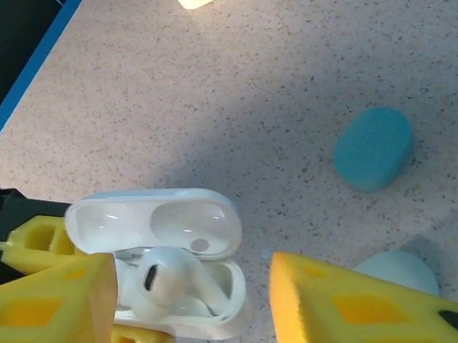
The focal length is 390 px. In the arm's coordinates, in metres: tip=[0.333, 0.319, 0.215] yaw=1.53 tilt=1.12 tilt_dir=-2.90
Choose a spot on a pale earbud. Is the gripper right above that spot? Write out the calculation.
Pale earbud: at (151, 287)
Where the gripper would land: (242, 293)
Offset right in the image: about -0.022 m
Offset up in the image: about 0.001 m
Image right, in the arm's axes = (cos(yaw), sin(yaw)) = (cos(1.53), sin(1.53)) = (0.041, 0.999)
Image up, in the arm's axes = (-sin(yaw), cos(yaw)) = (-0.999, 0.041)
Move = offset right * image right + offset up * image up = -0.022 * (0.041, 0.999) + 0.001 * (-0.999, 0.041) = (-0.002, -0.022) m
Target = tip + move = (0.333, 0.319) + (-0.002, -0.022) = (0.331, 0.297) m
Distance to move = sqrt((-0.002)^2 + (-0.022)^2) = 0.022 m
Lined up (within 0.02 m)? 0.022 >= 0.02, so no
